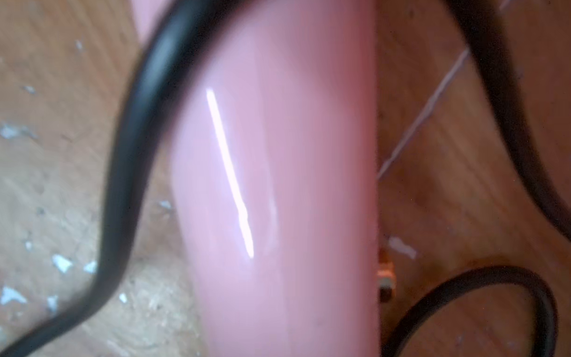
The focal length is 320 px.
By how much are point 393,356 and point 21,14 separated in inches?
5.03

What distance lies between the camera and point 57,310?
0.294 ft

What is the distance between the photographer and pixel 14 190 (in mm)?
85

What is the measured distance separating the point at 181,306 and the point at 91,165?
1.67 inches

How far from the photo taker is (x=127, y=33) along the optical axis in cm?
8.1

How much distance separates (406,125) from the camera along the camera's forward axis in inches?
3.33

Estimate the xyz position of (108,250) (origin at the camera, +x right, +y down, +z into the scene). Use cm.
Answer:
(-4.6, 1.8, 8.4)

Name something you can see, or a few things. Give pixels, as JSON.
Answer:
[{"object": "handle", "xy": [277, 228]}]

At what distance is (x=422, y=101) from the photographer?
8.4cm

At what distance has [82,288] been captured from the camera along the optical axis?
8.9 centimetres

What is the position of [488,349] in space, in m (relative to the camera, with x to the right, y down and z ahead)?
(0.066, 0.052, 0.094)

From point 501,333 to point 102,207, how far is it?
0.404 ft

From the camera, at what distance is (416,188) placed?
8.7 cm

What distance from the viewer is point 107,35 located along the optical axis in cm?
8.1

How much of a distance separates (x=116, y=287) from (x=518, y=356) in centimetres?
12.7
